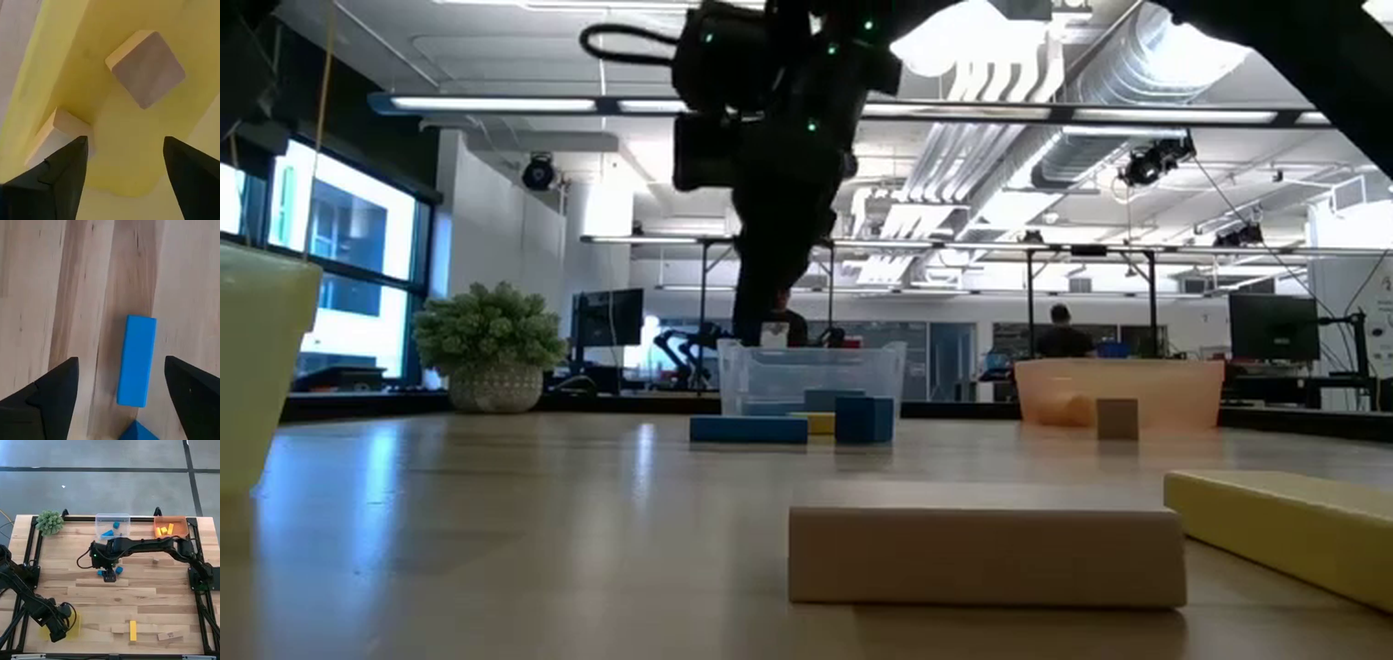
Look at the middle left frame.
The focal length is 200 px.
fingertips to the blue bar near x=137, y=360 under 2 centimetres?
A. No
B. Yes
A. No
